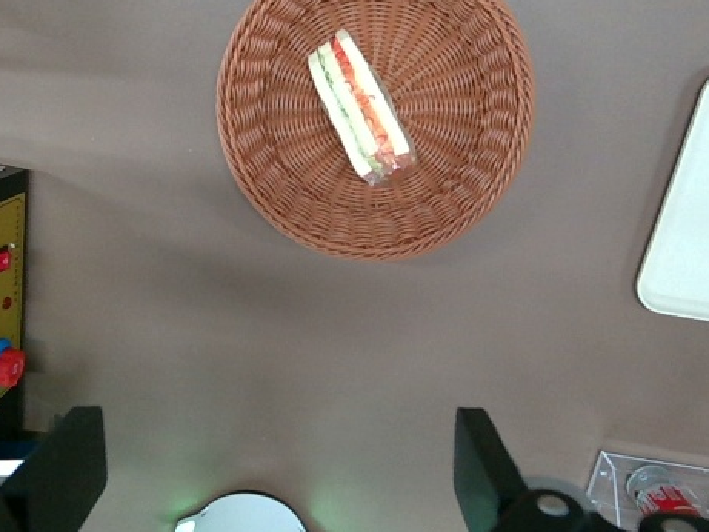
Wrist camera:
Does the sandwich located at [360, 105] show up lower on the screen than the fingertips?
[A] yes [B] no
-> B
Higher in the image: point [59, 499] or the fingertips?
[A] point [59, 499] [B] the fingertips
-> B
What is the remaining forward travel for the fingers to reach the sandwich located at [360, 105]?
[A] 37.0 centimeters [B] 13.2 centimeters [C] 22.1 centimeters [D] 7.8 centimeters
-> A
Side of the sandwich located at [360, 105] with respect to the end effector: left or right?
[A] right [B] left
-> A
